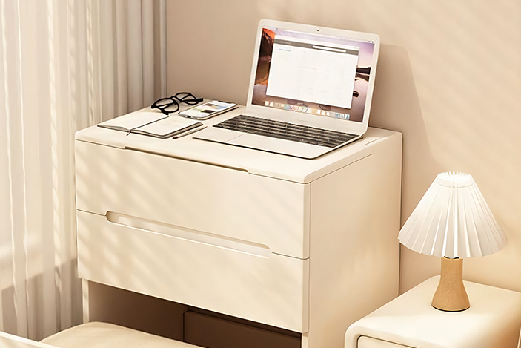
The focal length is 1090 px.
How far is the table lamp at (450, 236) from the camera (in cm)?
242.4
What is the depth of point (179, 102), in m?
2.934
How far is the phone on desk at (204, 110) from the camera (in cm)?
284.2
